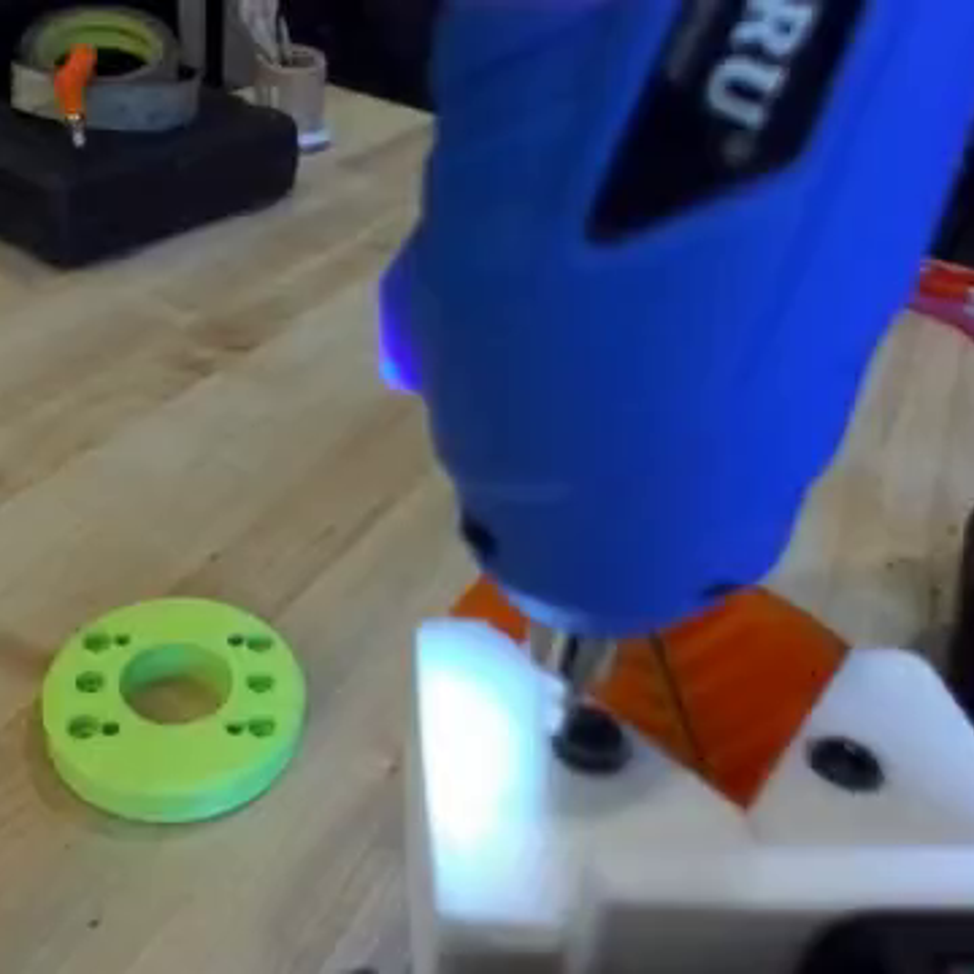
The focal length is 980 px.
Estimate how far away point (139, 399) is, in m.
0.514
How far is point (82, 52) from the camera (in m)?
0.653
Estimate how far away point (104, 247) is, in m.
0.627
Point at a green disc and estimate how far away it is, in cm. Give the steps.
Pixel: (158, 772)
Opposite edges: (41, 710), (304, 710)
Size in pixels = 304 - 41 = 263 px
Actual size ≈ 8.7 cm
Distance from the camera = focal length · actual size / size in pixels = 980 · 8.7 / 263 = 32.4 cm
